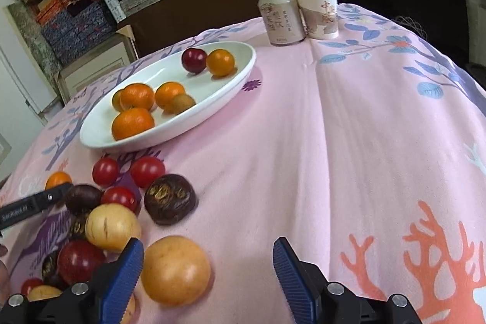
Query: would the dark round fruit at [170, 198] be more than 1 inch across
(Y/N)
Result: Y
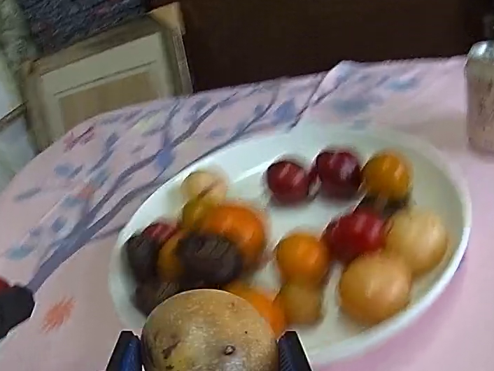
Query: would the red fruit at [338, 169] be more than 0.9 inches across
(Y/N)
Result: Y
